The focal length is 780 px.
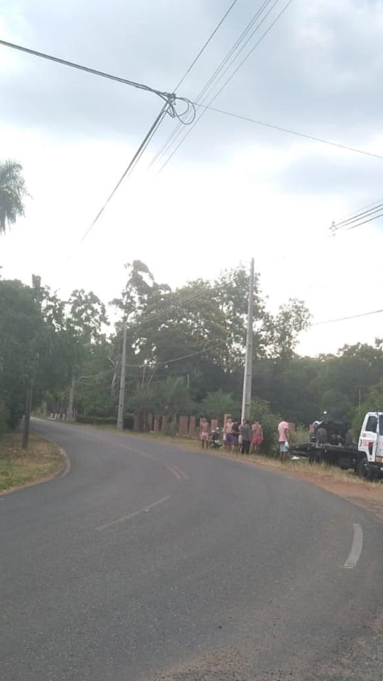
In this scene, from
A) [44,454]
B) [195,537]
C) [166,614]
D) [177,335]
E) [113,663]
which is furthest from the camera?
[177,335]

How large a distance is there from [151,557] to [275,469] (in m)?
16.3

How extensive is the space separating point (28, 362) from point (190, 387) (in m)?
36.2

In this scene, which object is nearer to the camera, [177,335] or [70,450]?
[70,450]

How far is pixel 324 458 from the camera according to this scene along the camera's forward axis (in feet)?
88.3

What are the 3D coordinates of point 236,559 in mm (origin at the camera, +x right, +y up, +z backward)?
(546, -2665, -9446)

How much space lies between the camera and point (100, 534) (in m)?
10.9

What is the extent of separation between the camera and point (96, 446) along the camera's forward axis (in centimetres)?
3517

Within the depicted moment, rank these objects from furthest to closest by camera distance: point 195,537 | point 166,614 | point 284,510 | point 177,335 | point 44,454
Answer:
point 177,335, point 44,454, point 284,510, point 195,537, point 166,614

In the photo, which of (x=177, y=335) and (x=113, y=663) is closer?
(x=113, y=663)

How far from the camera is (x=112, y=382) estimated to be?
70701mm

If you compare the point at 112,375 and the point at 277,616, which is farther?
the point at 112,375

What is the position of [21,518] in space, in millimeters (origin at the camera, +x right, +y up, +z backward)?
(-2749, -2864, -12487)

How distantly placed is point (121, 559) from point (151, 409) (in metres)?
53.3

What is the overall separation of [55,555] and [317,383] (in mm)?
66445

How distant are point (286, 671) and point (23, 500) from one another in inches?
407

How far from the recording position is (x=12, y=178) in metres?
35.2

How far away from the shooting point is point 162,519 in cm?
1255

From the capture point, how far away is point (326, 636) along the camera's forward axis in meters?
6.38

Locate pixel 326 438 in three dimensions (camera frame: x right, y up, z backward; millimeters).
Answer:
(4784, -3469, -27641)

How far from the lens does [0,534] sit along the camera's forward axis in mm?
10832

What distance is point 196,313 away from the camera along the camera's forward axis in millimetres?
62587

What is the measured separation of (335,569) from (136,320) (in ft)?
194
